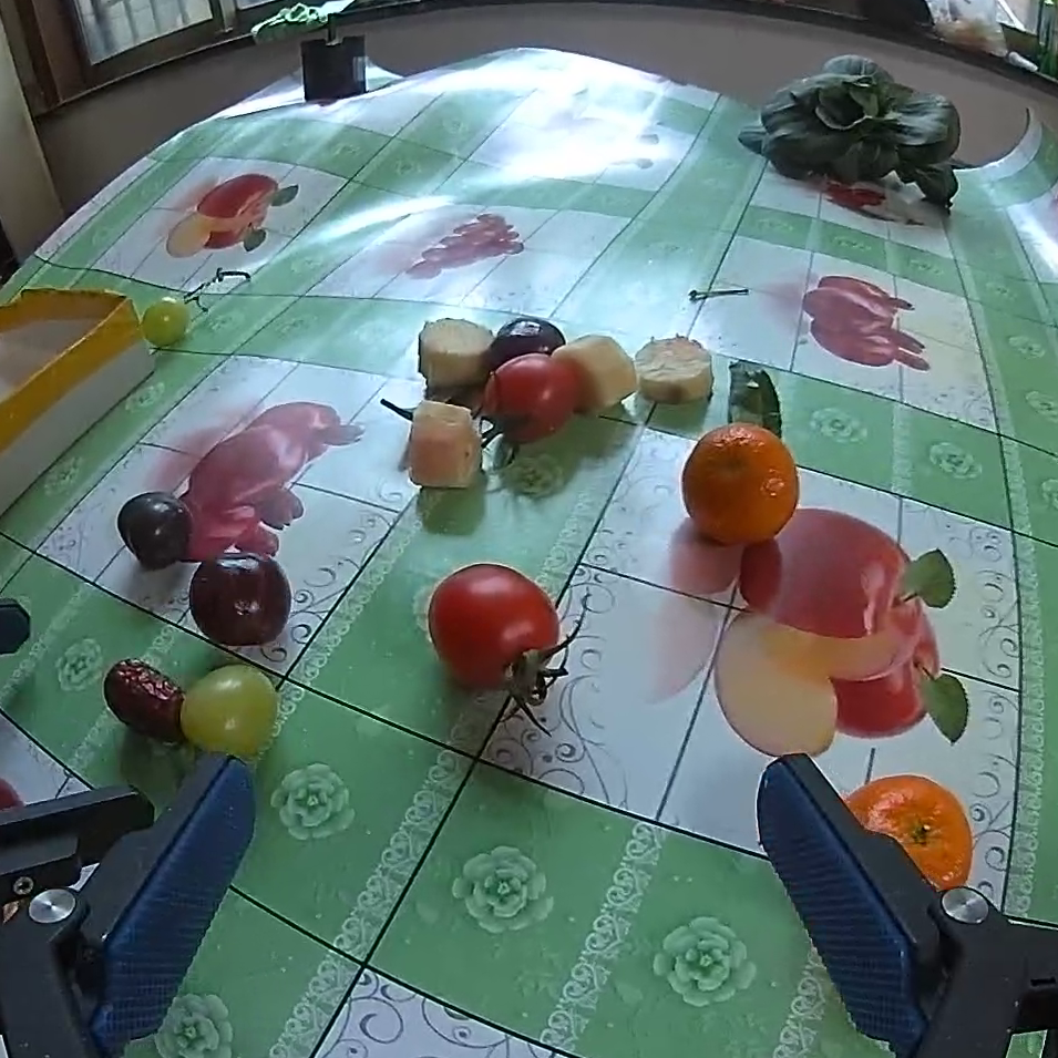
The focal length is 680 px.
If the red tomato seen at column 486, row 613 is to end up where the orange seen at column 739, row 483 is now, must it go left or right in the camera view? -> Right
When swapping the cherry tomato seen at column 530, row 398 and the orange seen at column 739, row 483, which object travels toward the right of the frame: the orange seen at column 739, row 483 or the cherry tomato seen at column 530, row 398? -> The cherry tomato
